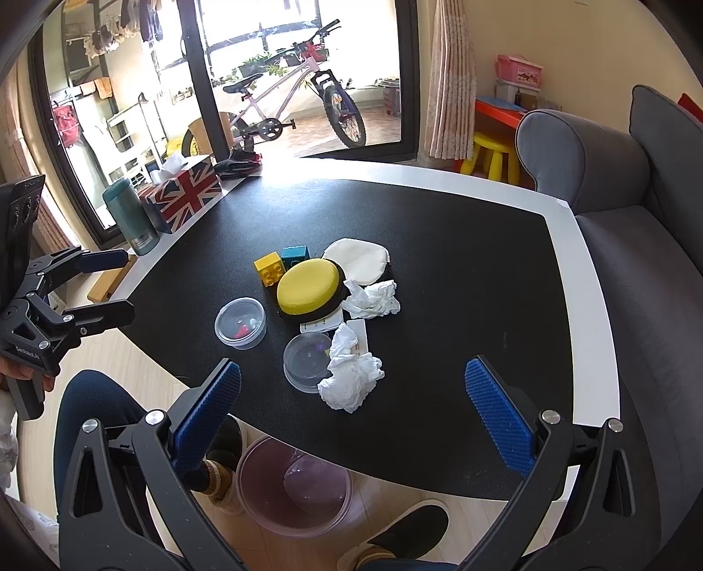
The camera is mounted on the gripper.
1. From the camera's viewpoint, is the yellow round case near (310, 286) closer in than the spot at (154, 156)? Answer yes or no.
Yes
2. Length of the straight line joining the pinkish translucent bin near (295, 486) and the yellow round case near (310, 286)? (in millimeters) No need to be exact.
533
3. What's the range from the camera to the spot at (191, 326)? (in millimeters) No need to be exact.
301
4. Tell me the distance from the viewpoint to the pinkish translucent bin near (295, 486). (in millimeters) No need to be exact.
501
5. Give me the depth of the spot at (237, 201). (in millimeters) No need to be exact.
502
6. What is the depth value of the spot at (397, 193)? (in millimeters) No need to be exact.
453
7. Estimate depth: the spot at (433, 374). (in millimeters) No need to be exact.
238
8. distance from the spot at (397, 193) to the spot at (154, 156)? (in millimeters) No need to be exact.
2931
